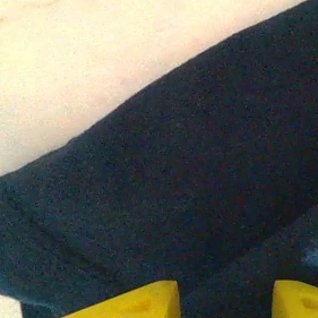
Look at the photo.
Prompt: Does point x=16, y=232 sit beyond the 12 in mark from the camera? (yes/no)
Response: No.

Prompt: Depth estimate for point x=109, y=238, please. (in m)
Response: Around 0.122 m.

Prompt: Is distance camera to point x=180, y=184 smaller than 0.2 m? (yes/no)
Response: Yes.

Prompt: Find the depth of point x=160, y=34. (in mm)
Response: Depth: 111 mm.

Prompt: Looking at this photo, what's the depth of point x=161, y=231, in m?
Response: Looks like 0.118 m.

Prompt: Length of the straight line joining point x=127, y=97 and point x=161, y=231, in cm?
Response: Roughly 3.6 cm.

